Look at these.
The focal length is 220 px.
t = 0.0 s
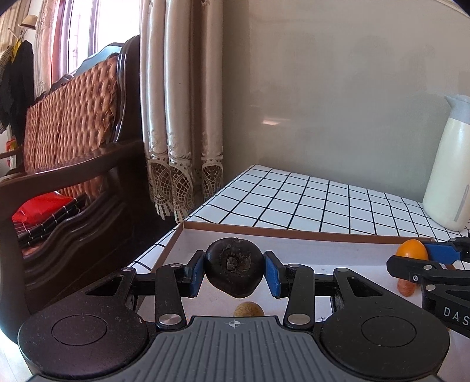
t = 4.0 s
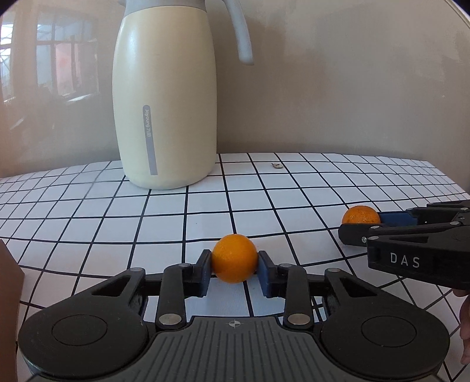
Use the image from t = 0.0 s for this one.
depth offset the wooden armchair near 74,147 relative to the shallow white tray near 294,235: 39.5cm
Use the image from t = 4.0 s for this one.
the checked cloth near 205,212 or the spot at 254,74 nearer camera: The checked cloth near 205,212
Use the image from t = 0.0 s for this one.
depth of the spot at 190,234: 24.0cm
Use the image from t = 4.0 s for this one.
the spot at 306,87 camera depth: 33.0cm
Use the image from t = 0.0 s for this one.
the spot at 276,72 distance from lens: 45.2cm
